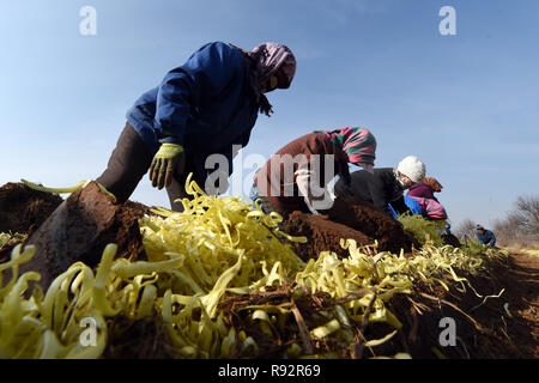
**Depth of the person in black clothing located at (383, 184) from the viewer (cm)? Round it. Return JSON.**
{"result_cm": 345}

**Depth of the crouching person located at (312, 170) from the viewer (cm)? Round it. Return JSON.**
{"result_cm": 226}

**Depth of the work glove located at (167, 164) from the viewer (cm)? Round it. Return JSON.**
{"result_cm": 165}

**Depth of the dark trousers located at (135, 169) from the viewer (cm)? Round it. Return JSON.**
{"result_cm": 187}

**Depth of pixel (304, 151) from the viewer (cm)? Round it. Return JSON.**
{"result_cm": 231}

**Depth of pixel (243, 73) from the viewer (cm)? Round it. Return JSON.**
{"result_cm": 197}

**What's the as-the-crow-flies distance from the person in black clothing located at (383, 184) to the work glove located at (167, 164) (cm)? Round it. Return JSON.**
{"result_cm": 234}

